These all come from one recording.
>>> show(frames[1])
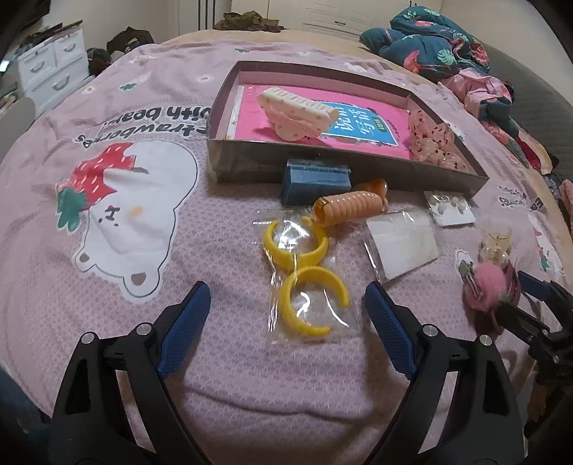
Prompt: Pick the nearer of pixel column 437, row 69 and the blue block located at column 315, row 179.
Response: the blue block located at column 315, row 179

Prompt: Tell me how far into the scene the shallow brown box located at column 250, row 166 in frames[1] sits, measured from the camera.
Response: roughly 150 mm

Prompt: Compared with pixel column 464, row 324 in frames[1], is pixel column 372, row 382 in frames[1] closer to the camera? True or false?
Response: true

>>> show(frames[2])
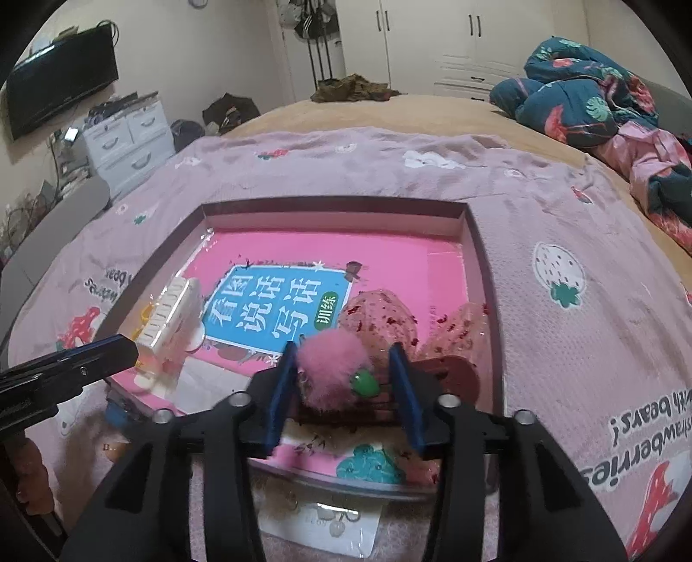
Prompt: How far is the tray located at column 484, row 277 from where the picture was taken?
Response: roughly 166 mm

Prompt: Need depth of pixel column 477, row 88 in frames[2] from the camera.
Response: roughly 1640 mm

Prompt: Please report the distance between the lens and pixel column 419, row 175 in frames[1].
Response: roughly 165 mm

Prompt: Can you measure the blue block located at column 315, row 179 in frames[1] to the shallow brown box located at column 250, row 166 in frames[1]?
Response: roughly 47 mm

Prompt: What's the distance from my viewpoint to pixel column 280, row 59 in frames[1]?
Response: roughly 362 mm

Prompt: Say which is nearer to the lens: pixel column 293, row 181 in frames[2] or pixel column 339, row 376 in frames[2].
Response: pixel column 339, row 376 in frames[2]

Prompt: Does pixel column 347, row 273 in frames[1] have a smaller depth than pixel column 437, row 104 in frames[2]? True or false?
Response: true

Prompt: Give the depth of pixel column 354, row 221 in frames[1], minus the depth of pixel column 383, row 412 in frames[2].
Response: 30 mm

